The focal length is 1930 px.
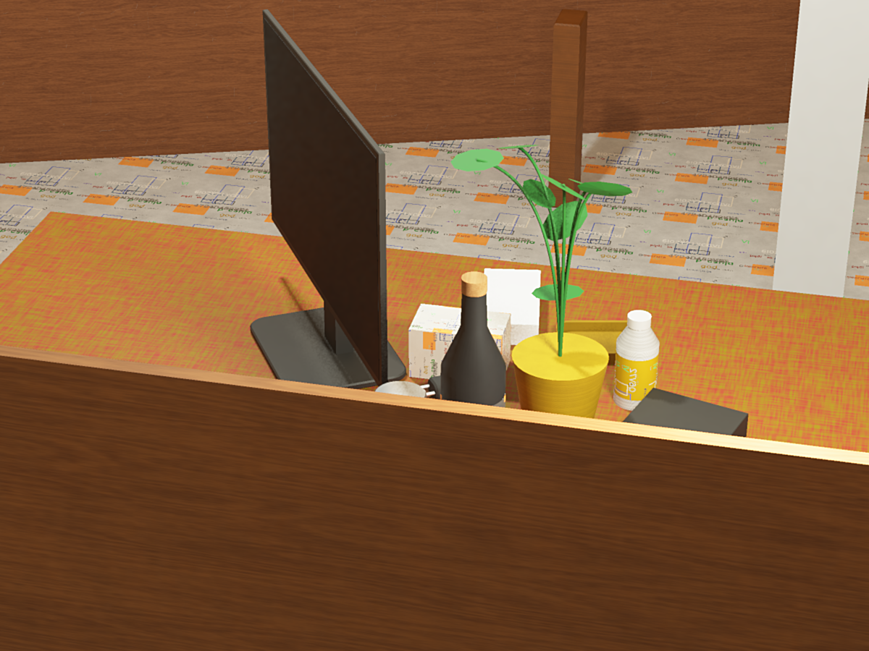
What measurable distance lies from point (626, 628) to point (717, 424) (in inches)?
21.17

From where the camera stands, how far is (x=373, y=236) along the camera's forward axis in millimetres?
2309

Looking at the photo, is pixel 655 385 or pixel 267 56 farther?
pixel 267 56

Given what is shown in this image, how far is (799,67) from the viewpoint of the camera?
359.4cm

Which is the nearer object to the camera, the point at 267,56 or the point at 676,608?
the point at 676,608

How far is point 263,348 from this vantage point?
103.69 inches

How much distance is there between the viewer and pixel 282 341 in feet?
8.697

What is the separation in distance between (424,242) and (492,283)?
2.172 meters

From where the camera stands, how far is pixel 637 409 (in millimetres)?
2446

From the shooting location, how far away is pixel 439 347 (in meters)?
2.553

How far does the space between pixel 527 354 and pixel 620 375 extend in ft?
0.489

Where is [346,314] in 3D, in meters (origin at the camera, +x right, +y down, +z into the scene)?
(-0.113, -0.014, 2.490)

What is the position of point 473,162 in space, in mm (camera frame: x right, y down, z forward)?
(48, -198, 2342)

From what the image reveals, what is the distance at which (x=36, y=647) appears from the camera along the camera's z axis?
7.012 feet

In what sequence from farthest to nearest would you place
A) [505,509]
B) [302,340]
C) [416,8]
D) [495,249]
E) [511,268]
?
[416,8] → [495,249] → [511,268] → [302,340] → [505,509]

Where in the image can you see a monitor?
(325, 228)

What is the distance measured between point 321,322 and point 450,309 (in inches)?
8.12

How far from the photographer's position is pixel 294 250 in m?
2.712
